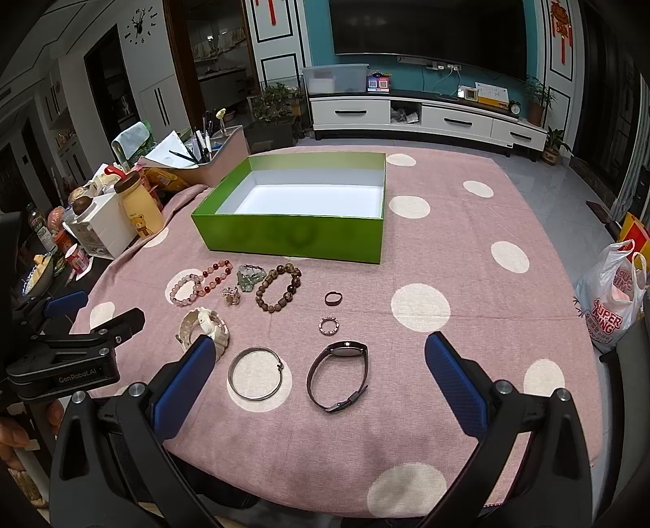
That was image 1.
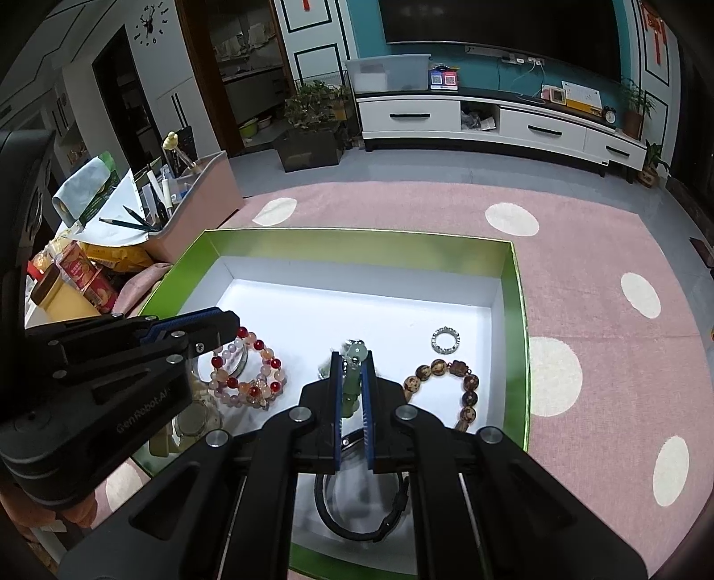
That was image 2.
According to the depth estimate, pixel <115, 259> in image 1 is 410 mm from the camera.
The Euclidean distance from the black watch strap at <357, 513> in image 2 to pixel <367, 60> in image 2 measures 1757 mm.
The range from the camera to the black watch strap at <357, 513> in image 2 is 129 mm.
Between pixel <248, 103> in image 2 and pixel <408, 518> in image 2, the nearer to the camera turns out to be pixel <408, 518> in image 2.
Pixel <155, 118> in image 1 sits 2105 mm from the camera.
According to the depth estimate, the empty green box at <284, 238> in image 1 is 327 mm from the camera.
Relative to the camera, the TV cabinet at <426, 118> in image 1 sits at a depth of 1532 mm.
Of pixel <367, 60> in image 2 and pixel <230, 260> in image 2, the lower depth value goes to pixel <230, 260> in image 2.
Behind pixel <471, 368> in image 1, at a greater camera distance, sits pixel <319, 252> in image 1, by 259 mm.
